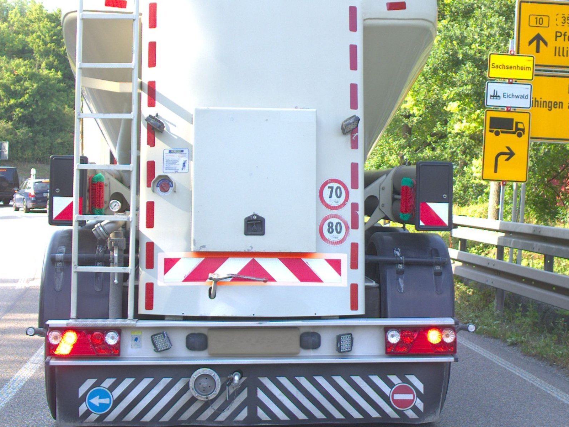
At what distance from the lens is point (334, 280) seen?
23.5 feet

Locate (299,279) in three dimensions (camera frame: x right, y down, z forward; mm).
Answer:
(86, 383, 7122)

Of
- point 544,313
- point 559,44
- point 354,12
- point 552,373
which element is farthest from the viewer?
point 559,44

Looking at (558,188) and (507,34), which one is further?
(558,188)

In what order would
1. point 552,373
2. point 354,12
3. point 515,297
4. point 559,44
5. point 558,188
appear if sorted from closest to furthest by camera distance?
point 354,12 < point 552,373 < point 515,297 < point 559,44 < point 558,188

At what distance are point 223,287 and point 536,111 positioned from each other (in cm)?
905

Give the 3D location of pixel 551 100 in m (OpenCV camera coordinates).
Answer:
(3.76, -1.57, 17.11)

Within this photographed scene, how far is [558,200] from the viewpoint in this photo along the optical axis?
1234 inches

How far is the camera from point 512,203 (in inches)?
1202

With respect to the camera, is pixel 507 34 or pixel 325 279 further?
pixel 507 34

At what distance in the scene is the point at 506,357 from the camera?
37.0ft

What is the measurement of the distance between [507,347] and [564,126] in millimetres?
6333

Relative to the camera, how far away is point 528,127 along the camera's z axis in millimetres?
15250

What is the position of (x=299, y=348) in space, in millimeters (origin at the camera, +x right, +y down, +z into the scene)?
(89, 787, 7173)

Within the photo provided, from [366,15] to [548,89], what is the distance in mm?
10545

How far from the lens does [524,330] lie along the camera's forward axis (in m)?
12.0

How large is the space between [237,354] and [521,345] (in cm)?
529

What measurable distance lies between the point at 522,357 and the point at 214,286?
198 inches

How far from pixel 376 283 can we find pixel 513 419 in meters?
1.31

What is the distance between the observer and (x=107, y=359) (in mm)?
7027

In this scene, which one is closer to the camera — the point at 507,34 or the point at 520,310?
the point at 520,310

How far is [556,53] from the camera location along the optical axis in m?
17.5

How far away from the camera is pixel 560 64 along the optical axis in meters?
17.5
